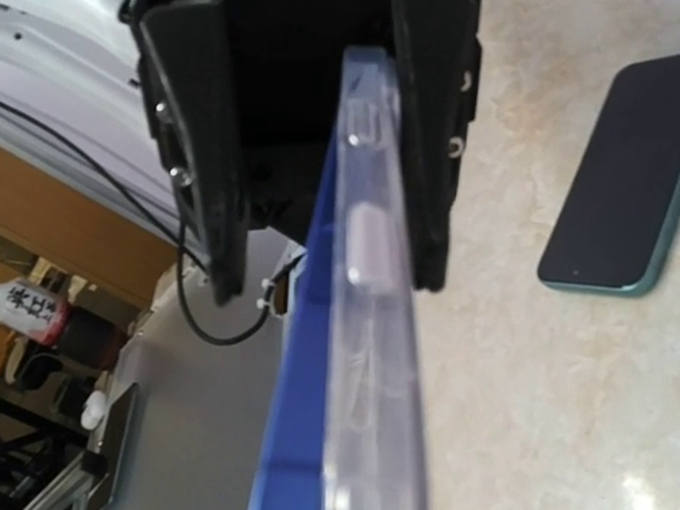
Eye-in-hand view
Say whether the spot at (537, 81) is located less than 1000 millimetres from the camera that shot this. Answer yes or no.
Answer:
yes
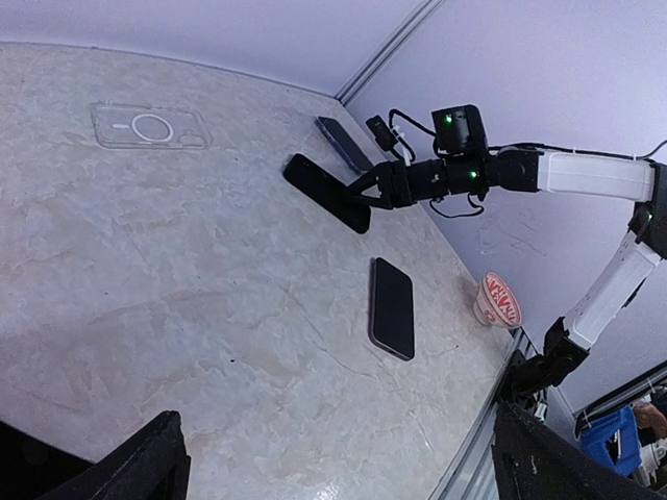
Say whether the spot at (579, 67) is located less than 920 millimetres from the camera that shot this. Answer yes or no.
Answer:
yes
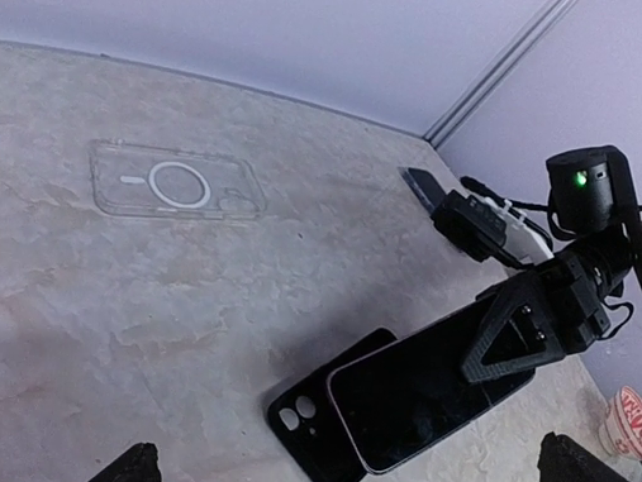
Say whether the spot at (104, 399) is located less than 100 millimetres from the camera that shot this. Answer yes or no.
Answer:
no
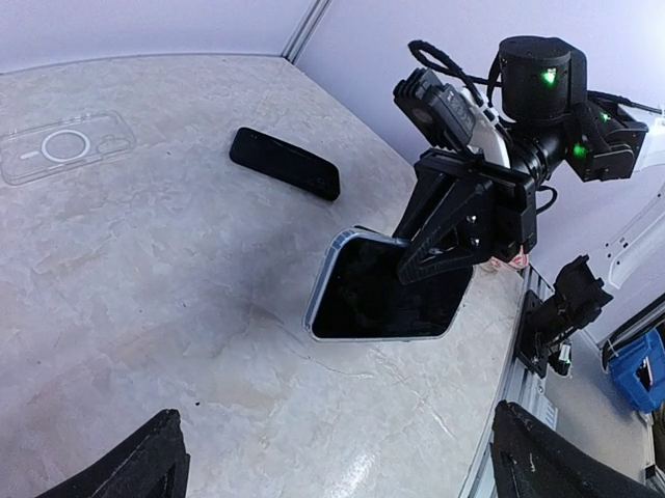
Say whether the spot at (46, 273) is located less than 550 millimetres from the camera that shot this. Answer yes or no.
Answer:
yes
